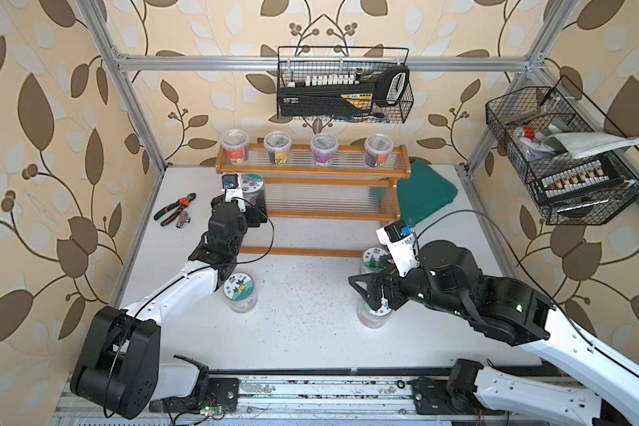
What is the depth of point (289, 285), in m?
0.934
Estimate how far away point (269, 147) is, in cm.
79.0
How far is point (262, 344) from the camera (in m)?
0.837
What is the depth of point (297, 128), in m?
1.134
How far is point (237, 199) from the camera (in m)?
0.731
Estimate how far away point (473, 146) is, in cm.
118.4
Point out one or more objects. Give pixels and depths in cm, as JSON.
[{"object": "orange black pliers", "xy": [178, 209], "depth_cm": 109.8}, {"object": "green plastic tool case", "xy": [421, 196], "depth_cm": 76.8}, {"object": "black yellow tool in basket", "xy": [354, 95], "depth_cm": 82.6}]
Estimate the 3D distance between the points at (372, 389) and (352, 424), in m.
0.090
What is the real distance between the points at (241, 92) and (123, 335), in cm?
77.4
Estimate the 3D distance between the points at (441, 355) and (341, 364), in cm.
25.6
